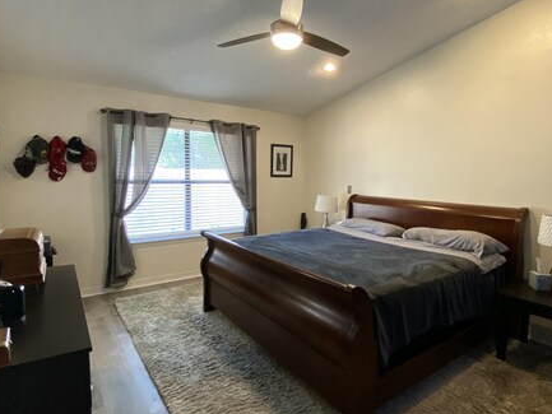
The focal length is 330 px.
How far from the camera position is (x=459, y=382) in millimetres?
2281

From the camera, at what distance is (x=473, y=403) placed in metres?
2.07

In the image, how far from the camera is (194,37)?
3030mm

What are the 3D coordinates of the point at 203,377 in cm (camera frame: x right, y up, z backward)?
(-50, -119, -238)

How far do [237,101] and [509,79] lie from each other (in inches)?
123

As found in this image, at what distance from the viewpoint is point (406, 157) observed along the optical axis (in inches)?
156

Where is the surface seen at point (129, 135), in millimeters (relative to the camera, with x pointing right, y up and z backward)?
(-1668, 823, -3914)

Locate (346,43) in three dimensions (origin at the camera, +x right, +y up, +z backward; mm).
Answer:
(718, 1646, -3316)

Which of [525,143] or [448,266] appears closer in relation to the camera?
[448,266]

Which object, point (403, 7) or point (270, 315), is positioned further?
point (403, 7)

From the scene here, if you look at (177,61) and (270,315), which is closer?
(270,315)

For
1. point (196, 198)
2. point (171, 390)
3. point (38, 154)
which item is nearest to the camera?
point (171, 390)

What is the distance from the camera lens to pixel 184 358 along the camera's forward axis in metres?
2.62

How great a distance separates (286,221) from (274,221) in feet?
0.78

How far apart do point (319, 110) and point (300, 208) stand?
1.63m

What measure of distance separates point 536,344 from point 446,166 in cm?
184

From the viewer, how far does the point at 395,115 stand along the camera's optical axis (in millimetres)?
4047

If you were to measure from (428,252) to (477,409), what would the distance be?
1250 millimetres

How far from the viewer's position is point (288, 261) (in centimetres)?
258

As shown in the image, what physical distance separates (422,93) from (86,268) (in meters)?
4.32

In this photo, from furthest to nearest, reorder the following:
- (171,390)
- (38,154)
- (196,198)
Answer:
(196,198) > (38,154) > (171,390)

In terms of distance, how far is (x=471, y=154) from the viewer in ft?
10.9

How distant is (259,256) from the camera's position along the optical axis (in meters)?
2.58
